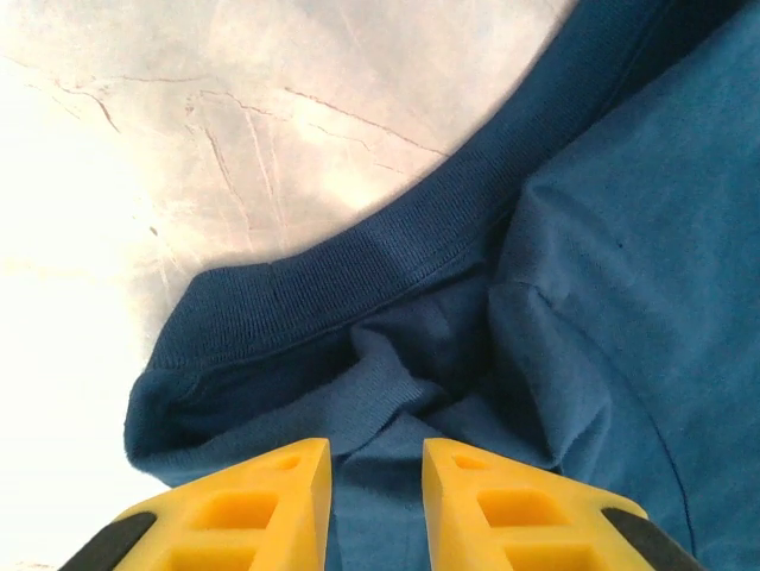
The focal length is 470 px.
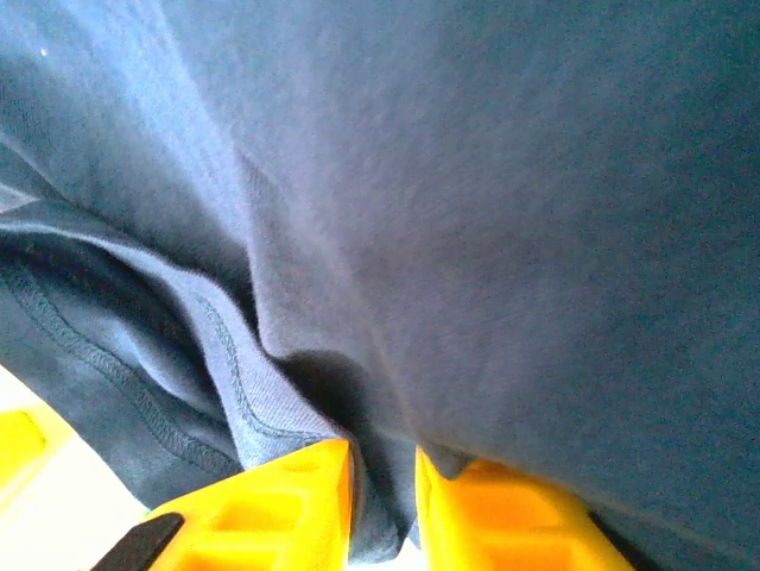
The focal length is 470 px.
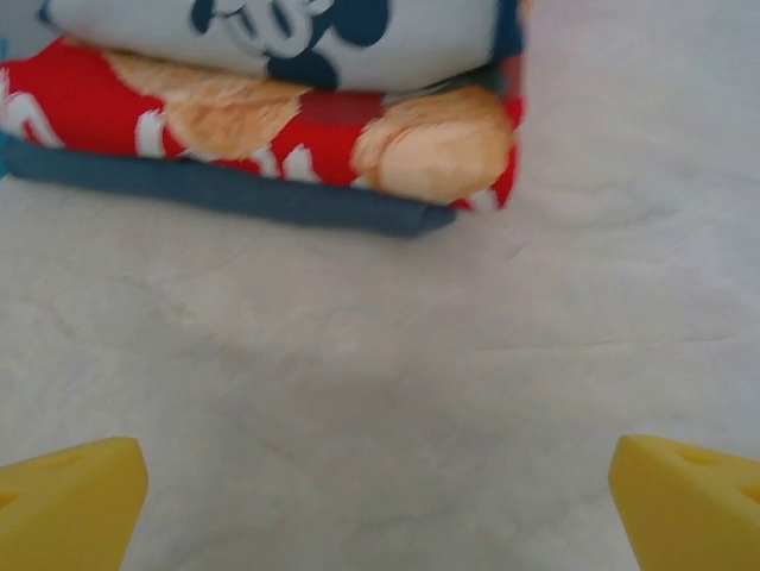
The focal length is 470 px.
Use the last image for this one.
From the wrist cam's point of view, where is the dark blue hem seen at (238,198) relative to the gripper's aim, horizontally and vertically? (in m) Jog 0.057 meters left and 0.020 meters up.
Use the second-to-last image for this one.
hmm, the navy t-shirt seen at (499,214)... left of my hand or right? Pretty sure it's right.
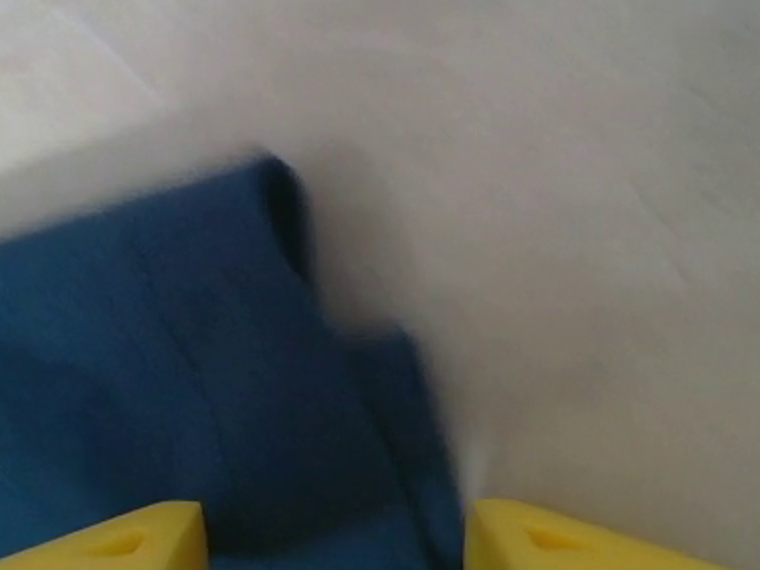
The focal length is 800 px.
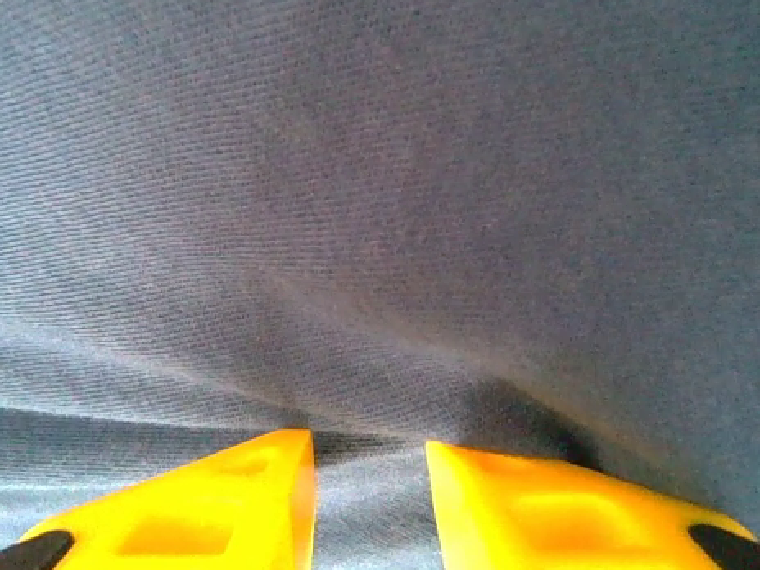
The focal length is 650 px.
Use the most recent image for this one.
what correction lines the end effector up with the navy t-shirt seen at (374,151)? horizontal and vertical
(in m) 0.001 meters left and 0.050 meters up, then it's aligned.
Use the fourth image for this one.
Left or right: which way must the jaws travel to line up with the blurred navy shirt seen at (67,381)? Left, judging by the image.
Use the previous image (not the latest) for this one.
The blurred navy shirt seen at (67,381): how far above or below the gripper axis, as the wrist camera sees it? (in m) 0.006 meters up relative to the gripper axis.
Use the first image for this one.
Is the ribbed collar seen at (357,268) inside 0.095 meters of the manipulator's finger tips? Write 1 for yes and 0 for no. 1
